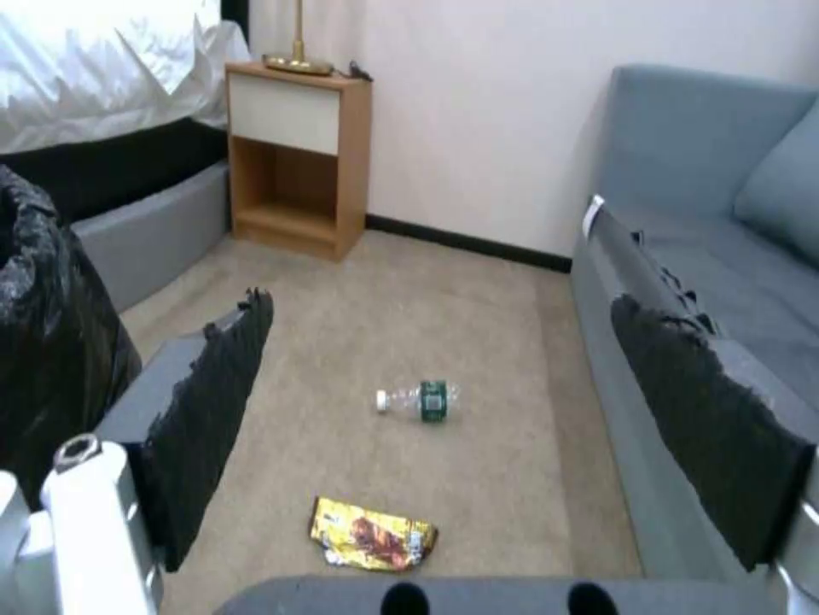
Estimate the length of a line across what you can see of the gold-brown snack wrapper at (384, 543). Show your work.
Physical size ≈ 18.9 cm
Opposite edges: (309, 526), (427, 554)
Apparent size = √((427 - 309)² + (554 - 526)²) = 121 px
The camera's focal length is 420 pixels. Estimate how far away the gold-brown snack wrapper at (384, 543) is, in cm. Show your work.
Depth = focal length × physical size / apparent size = 420 × 18.9 / 121 = 65.6 cm
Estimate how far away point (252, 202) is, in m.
1.528
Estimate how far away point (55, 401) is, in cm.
27.1
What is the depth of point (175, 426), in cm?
7.9
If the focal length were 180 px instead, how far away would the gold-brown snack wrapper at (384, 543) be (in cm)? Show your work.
Depth = focal length × physical size / apparent size = 180 × 18.9 / 121 = 28.1 cm
